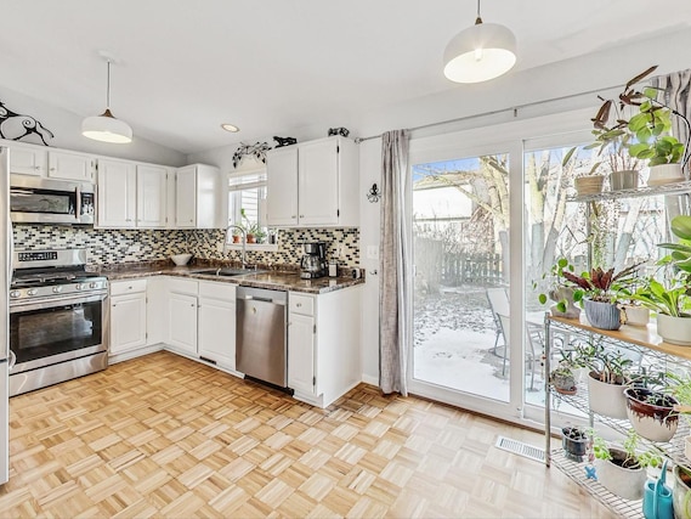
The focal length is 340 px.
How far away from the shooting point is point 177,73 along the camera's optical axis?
286 centimetres

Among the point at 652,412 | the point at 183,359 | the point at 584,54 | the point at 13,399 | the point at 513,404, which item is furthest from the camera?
the point at 183,359

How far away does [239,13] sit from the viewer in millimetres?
2069

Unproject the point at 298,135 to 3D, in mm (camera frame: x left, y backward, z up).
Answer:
(480, -3541, 1277)

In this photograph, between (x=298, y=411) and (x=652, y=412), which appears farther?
(x=298, y=411)

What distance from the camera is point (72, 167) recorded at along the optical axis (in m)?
3.63

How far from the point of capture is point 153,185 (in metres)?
4.28

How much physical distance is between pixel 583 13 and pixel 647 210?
1151mm

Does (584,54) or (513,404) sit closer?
(584,54)

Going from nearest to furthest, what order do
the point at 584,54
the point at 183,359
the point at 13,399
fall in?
the point at 584,54 → the point at 13,399 → the point at 183,359

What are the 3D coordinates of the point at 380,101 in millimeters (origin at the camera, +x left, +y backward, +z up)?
(-296, -2809, 1303)

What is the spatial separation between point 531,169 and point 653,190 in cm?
104

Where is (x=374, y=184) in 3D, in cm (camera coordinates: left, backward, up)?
(-26, -300, 66)

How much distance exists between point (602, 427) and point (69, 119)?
221 inches

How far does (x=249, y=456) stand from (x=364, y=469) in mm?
719

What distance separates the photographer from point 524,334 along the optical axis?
2.38 metres

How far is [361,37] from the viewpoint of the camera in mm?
2083

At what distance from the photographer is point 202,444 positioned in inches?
89.2

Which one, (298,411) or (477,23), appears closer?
(477,23)

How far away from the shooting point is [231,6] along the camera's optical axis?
2023 mm

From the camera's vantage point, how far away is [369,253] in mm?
3050

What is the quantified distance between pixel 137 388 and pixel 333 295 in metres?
1.95

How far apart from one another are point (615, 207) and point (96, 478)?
11.2 feet
